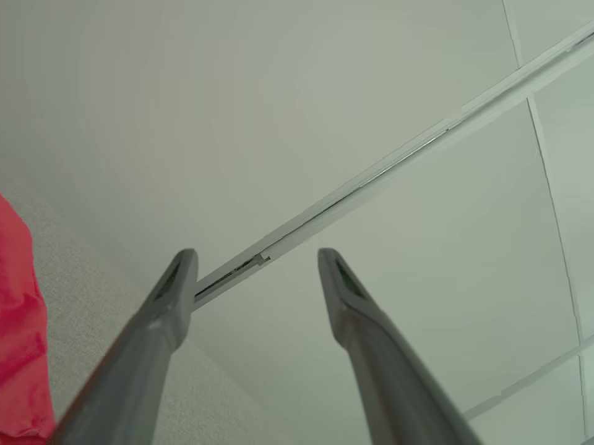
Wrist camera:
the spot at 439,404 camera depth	0.06 m
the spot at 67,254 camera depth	0.33 m
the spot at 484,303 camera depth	1.00 m
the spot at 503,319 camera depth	1.05 m
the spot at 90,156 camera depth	0.59 m
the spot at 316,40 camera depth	0.64 m
